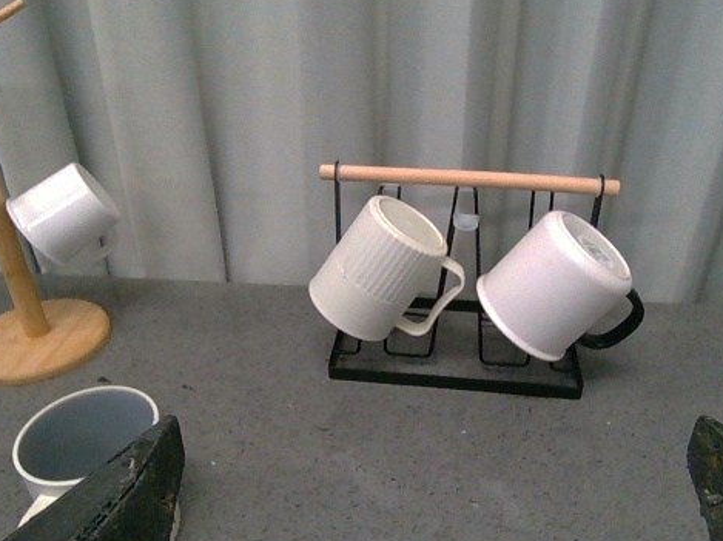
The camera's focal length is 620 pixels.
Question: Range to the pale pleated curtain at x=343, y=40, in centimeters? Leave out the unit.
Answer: 57.4

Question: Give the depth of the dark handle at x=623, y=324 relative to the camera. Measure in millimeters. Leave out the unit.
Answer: 501

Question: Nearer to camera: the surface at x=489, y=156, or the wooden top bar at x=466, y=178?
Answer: wooden top bar at x=466, y=178

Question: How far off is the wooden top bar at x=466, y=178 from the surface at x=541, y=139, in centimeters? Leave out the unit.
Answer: 15.3

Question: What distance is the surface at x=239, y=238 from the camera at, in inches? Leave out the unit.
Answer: 27.4

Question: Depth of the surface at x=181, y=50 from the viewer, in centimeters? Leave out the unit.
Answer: 58.2

